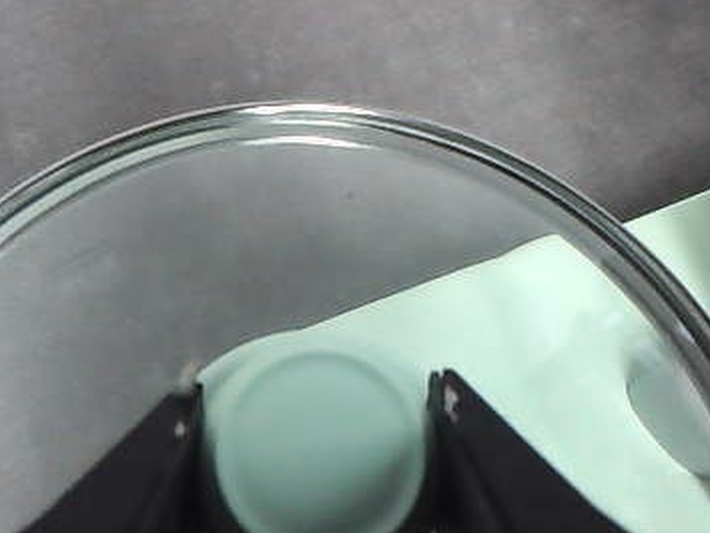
Can you tell how far the spot at pixel x=702, y=217 is from the camera (m)?
Answer: ~0.374 m
Can you tell how far the spot at pixel x=490, y=507 is from the camera (m)?
Answer: ~0.090 m
Can you tell how far the spot at pixel x=564, y=263 is from the camera (m)?
Answer: ~0.163 m
Can you tell how far the spot at pixel x=564, y=65 is from the camera (m)?
Answer: ~0.469 m
Can you tell how far the spot at pixel x=171, y=515 is from the camera (m)?
Answer: ~0.100 m
Can you tell how far the spot at pixel x=149, y=177 is from the camera (m)?
Answer: ~0.161 m
What is the distance between the camera and the spot at pixel x=542, y=161 (m)?
Answer: ~0.446 m
